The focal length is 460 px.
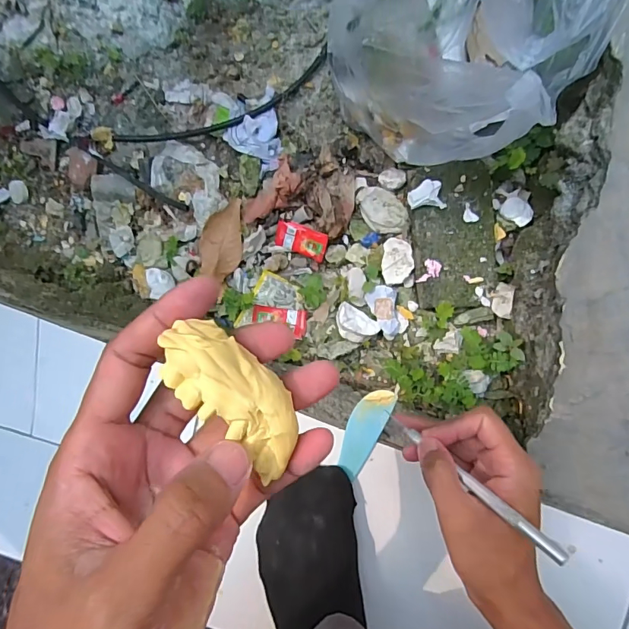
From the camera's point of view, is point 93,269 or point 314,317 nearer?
point 314,317

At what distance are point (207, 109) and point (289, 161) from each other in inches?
5.32

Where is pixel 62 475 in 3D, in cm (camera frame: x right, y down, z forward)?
(-8.3, 5.3, 15.0)

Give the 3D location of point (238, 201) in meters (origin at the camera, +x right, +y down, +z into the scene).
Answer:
(-0.093, -0.137, 0.557)

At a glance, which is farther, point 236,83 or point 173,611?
point 236,83

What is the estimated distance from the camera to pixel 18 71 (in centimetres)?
63.1

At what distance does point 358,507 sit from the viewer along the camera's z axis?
16.19 inches

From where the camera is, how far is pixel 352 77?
47.7cm

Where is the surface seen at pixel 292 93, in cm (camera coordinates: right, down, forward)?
(-2.7, -27.2, 56.4)

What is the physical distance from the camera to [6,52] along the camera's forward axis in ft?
2.088

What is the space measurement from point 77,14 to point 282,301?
0.474 metres

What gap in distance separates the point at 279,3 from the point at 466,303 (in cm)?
43.3

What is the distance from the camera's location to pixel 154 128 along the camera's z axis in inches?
23.61

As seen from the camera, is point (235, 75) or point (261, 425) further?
point (235, 75)

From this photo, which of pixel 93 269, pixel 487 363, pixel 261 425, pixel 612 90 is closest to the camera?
pixel 261 425

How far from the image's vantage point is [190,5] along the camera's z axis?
579mm

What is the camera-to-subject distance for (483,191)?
48.2 cm

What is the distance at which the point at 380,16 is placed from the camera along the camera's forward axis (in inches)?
16.81

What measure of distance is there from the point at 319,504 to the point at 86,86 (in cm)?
60.7

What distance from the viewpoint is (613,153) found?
369mm

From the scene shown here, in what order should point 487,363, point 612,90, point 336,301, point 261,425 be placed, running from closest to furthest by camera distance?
point 261,425 → point 612,90 → point 487,363 → point 336,301

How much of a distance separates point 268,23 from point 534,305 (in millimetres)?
464

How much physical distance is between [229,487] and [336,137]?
499mm
